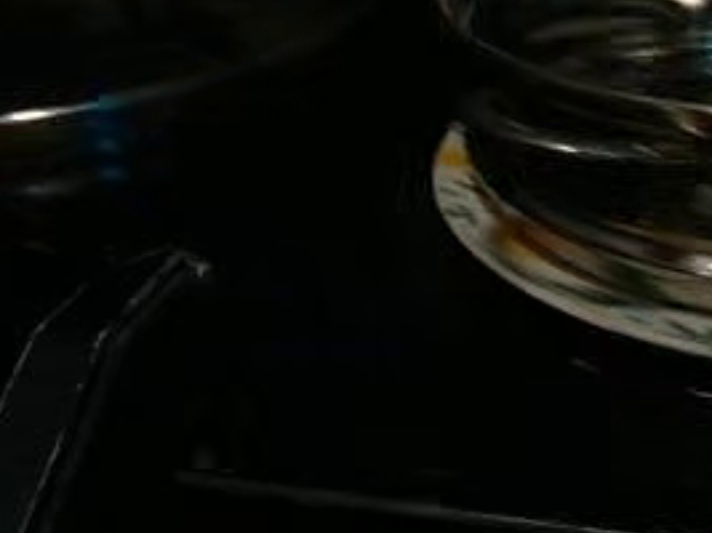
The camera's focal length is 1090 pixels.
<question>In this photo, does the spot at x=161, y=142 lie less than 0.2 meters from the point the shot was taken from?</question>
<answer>Nope.</answer>
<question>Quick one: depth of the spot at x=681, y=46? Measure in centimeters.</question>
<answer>From where the picture was taken, the spot at x=681, y=46 is about 28.9 centimeters away.</answer>
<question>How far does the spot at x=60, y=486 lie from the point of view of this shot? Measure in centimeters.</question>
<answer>The spot at x=60, y=486 lies at roughly 7.5 centimeters from the camera.</answer>
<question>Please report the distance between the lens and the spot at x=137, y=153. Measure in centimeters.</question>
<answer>The spot at x=137, y=153 has a depth from the camera of 34.5 centimeters.</answer>
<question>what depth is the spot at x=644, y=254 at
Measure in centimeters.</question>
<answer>The spot at x=644, y=254 is at a depth of 23.1 centimeters.</answer>
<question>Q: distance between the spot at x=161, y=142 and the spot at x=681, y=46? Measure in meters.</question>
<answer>Straight-line distance, the spot at x=161, y=142 to the spot at x=681, y=46: 0.165 meters.</answer>
